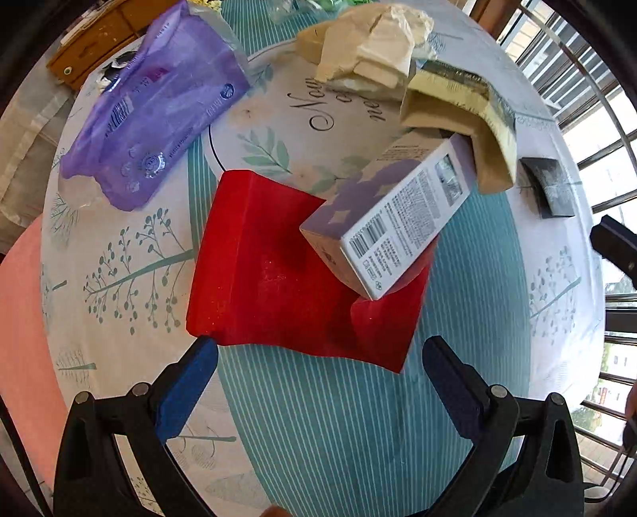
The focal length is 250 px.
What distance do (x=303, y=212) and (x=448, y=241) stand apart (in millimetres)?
90

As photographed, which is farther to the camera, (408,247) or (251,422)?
(251,422)

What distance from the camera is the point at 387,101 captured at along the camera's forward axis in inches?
5.72

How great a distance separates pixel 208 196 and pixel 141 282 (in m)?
0.075

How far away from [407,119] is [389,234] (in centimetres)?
7.3

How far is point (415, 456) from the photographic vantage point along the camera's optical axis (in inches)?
4.93

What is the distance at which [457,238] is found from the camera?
5.39 inches

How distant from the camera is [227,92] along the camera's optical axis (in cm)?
13.3

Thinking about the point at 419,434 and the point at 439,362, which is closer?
the point at 439,362

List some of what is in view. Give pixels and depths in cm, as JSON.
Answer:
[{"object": "purple plastic pack", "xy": [159, 119], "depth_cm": 10.2}, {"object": "red paper sheet", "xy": [279, 271], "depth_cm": 11.8}, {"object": "lavender carton", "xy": [394, 211], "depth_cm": 9.0}]

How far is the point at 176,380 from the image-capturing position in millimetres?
70

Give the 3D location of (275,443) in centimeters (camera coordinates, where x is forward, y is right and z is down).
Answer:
(12.7, -2.7, 11.2)

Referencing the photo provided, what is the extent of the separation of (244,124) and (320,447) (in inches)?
8.75

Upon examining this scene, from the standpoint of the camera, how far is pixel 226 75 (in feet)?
0.398

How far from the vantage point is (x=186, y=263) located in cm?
13.6

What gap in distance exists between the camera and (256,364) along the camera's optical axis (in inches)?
5.18

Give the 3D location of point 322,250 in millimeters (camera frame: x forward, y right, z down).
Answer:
(97, 2, -7)

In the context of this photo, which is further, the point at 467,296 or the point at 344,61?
the point at 467,296
